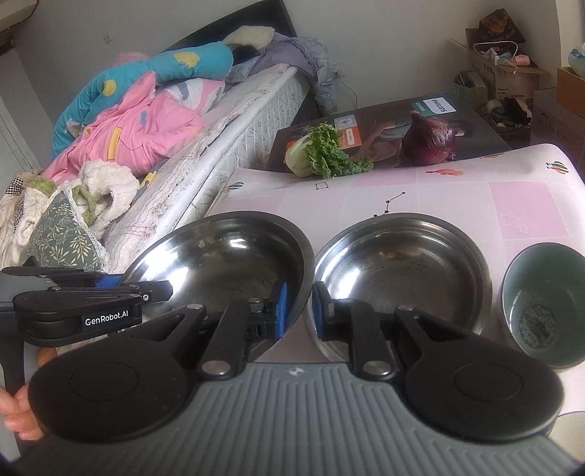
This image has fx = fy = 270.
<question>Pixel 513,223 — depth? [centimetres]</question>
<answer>Depth: 25.5 cm.</answer>
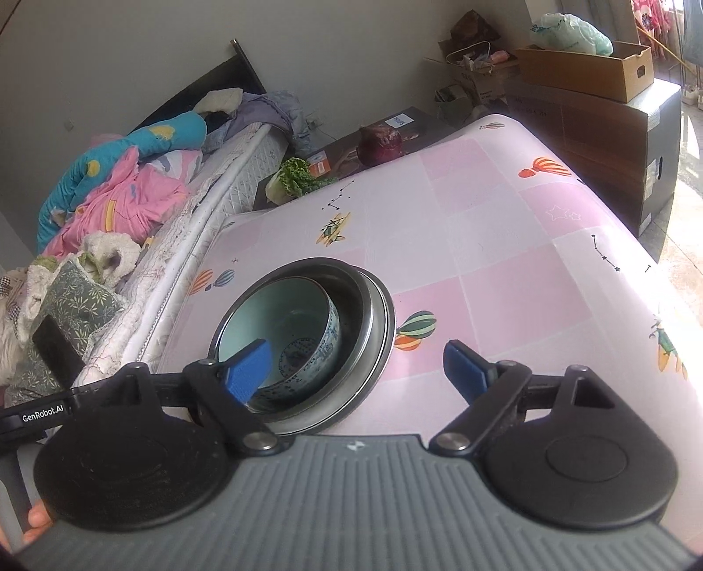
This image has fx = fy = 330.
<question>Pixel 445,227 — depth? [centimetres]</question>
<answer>Depth: 38.4 cm.</answer>
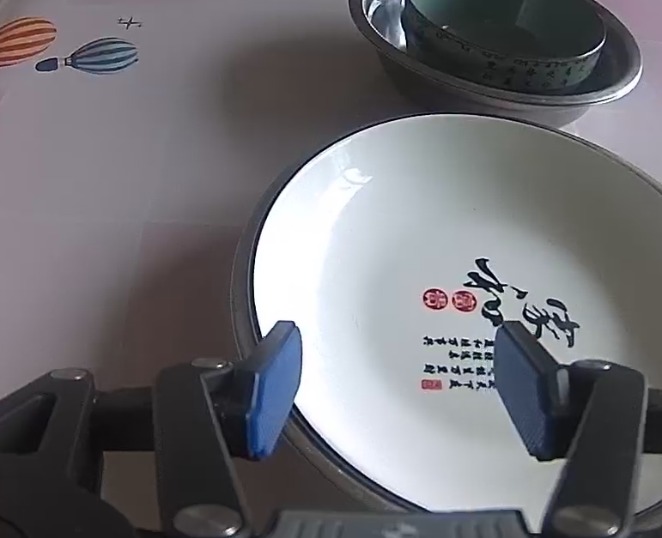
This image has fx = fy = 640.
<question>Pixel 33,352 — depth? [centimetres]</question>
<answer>Depth: 21.7 cm.</answer>
